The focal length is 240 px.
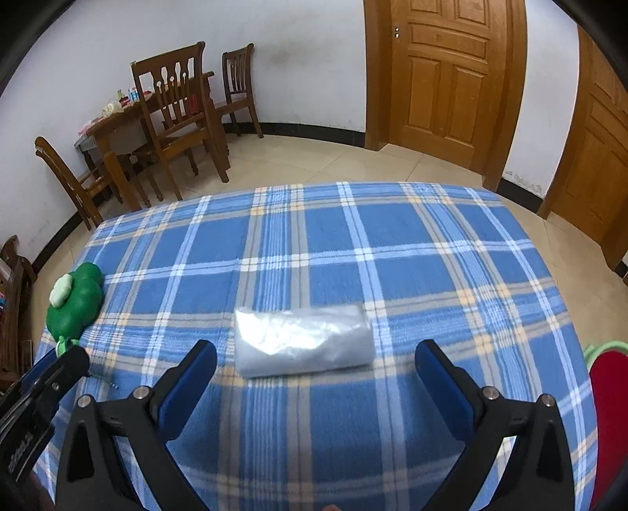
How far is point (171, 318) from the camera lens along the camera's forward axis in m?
0.151

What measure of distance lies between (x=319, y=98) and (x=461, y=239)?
1776 mm

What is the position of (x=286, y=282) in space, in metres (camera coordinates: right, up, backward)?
(-0.019, -0.006, -0.164)

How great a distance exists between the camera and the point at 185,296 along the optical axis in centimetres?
16.3

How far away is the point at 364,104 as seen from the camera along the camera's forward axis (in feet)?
4.324

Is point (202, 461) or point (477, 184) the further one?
point (477, 184)

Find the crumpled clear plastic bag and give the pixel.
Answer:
(304, 340)

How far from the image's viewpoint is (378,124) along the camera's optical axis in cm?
140.1

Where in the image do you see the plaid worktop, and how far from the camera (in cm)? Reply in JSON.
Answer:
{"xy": [392, 271], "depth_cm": 16.4}

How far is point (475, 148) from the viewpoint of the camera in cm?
122.1

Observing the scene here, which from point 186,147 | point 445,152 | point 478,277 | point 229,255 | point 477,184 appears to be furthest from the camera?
point 445,152

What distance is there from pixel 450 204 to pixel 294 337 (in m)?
0.203

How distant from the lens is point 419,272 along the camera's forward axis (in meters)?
0.160

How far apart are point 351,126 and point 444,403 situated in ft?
5.968

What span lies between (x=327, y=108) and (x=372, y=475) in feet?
6.271

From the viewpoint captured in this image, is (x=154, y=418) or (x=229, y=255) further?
(x=229, y=255)

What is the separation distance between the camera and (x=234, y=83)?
60.23 inches

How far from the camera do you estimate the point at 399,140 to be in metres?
1.545

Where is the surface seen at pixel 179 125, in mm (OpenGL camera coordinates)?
(-689, 753, -913)
